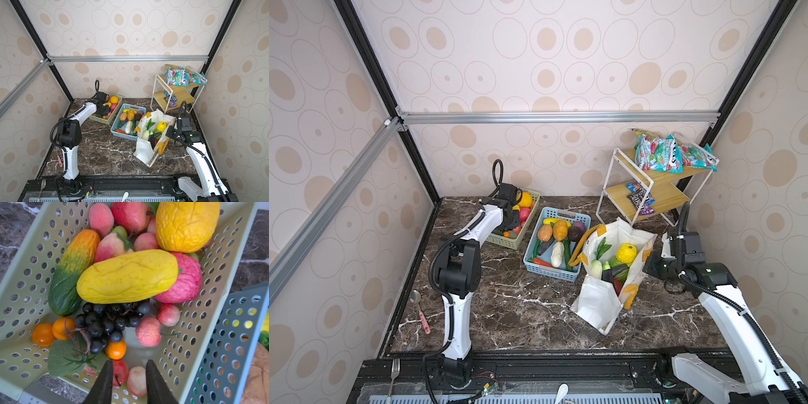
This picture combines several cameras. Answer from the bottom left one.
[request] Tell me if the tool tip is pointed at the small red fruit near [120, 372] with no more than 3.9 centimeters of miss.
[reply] no
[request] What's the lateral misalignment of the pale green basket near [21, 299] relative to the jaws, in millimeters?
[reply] Best guess: 127 millimeters left.
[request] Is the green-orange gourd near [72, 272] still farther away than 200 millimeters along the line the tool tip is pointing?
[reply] no
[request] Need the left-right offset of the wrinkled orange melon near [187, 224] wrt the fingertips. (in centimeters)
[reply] Roughly 6.3 centimeters right for the wrinkled orange melon near [187, 224].
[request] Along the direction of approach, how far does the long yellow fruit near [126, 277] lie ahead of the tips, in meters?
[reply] Approximately 0.045 meters.
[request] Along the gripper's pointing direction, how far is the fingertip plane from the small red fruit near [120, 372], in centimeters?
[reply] Estimated 4.0 centimeters.
